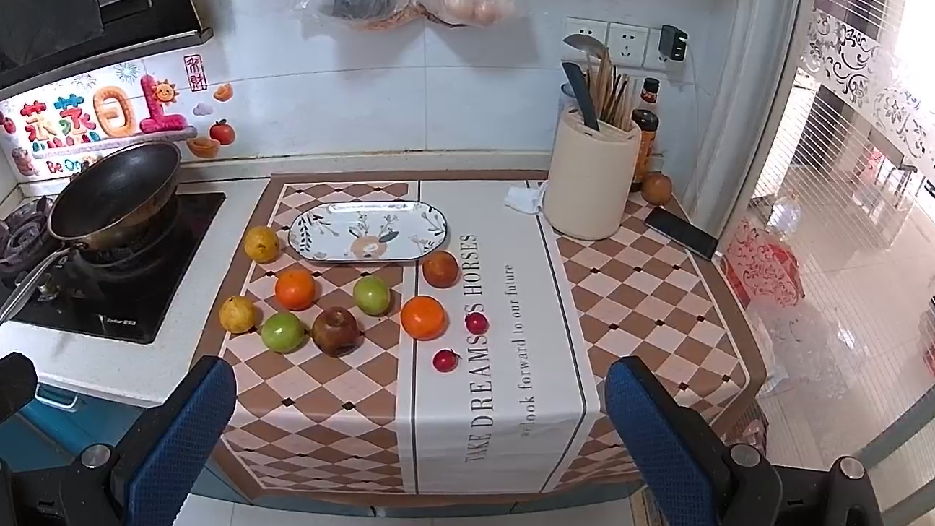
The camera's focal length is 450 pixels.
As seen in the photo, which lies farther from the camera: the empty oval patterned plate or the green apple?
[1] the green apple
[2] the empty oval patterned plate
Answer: 2
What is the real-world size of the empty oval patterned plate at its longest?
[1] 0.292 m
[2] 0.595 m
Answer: 1
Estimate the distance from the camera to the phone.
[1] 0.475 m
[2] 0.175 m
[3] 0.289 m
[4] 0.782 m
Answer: 4
